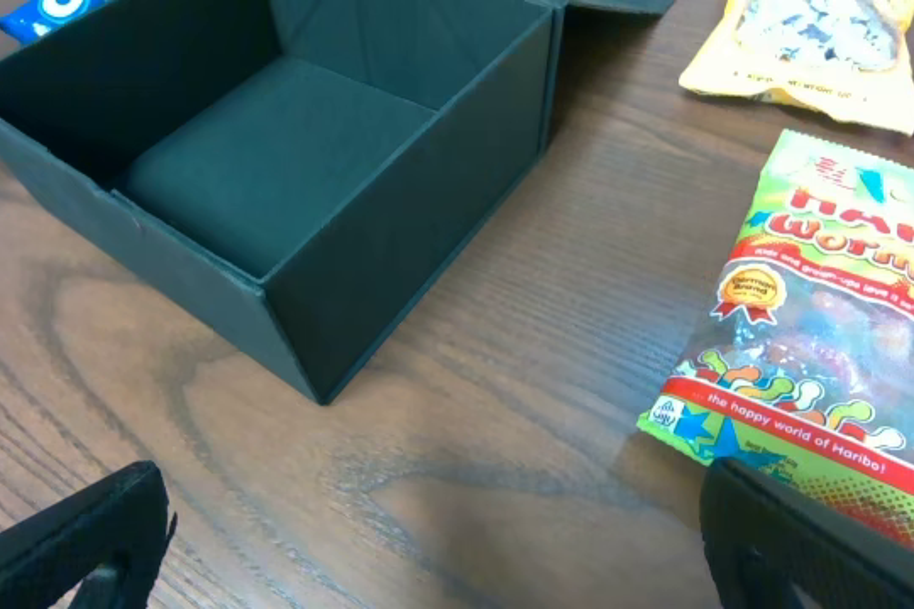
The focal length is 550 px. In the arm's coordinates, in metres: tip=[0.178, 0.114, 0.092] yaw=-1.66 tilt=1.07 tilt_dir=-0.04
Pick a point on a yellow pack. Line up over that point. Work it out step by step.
Yellow pack: at (811, 53)
Spot straight below the gripper: (451, 598)
Gap right in the image ≈ 0.197 m
Gap up in the image ≈ 0.251 m
Image right, in the arm's axes = (cos(yaw), sin(yaw)) = (cos(-1.66), sin(-1.66)) = (-0.089, -0.996)
Image up, in the arm's axes = (-sin(yaw), cos(yaw)) = (0.996, -0.089)
Move = gap right * image right + gap up * image up = 0.197 * (-0.089, -0.996) + 0.251 * (0.996, -0.089) = (0.232, -0.219) m
New position = tip + move = (0.178, 0.114) + (0.232, -0.219) = (0.410, -0.105) m
Distance to move = sqrt(0.232^2 + (-0.219)^2) = 0.319 m
Lined up already (within 0.02 m)? 0.319 >= 0.02, so no
